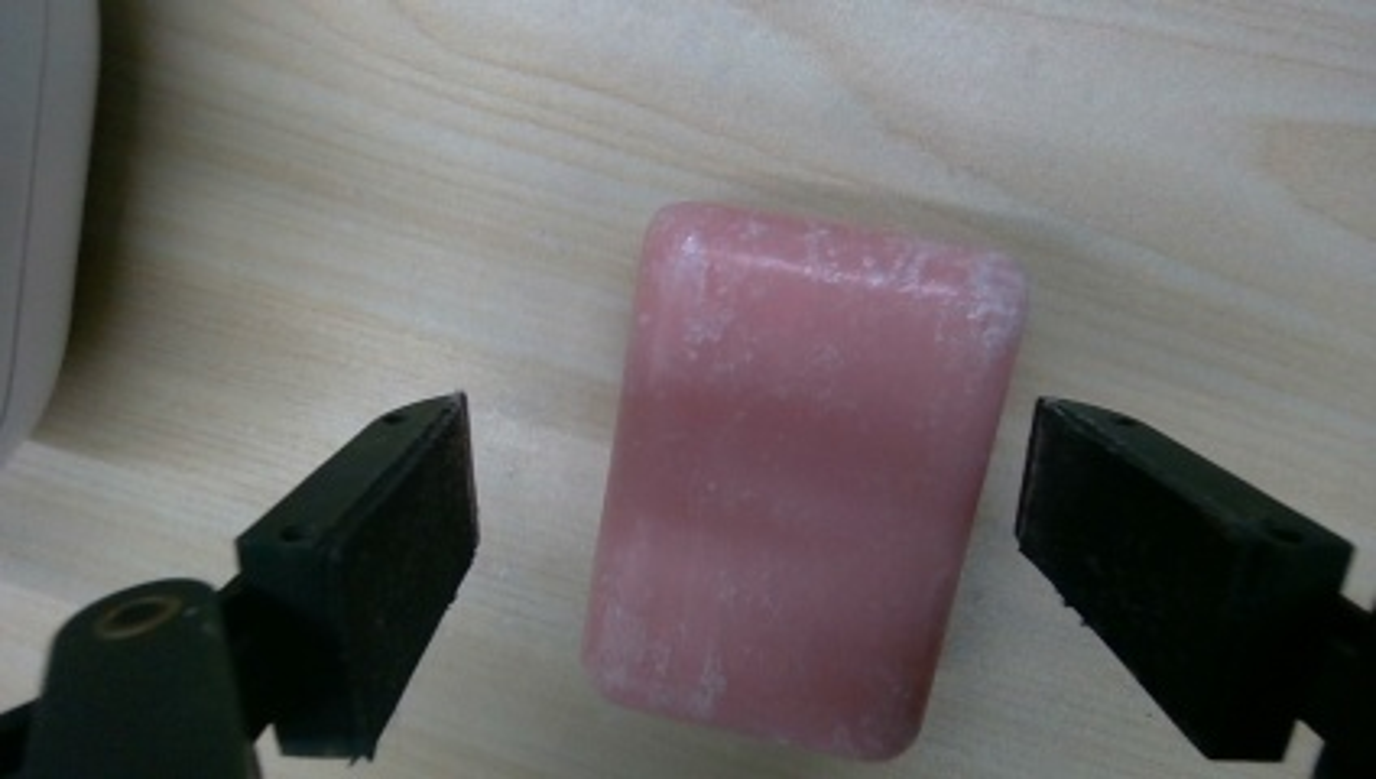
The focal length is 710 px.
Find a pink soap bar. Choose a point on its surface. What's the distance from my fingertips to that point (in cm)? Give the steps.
Where the fingertips would meet: pixel (742, 443), depth ≈ 11.2 cm
Pink soap bar: pixel (819, 361), depth ≈ 9.2 cm
Ahead = object depth − fingertip depth = 9.2 − 11.2 = -2.0 cm
Right of the fingertips ≈ 0.9 cm
Down from the fingertips ≈ -1.2 cm
Straight-line distance = √(ahead² + right² + down²) = √((-2.0)² + 0.9² + (-1.2)²) = 2.5 cm
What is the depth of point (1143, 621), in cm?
7.4
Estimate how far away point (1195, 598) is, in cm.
6.7
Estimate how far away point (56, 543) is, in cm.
15.0
